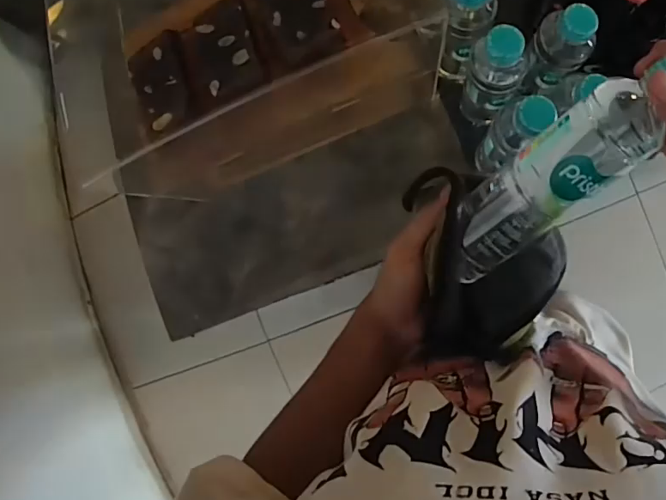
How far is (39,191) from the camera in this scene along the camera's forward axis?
162.1 cm

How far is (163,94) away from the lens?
1.501 feet

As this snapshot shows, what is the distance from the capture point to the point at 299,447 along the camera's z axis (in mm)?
420

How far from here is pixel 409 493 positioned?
23.8 centimetres

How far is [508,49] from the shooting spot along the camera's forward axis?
0.38 m

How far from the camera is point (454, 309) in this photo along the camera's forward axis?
37.6cm

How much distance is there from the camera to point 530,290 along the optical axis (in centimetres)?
34.5

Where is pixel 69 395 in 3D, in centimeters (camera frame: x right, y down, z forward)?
(-80.0, 42.5, 136.6)

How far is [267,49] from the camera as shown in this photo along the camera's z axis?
440 millimetres

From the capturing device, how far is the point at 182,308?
25.54 inches
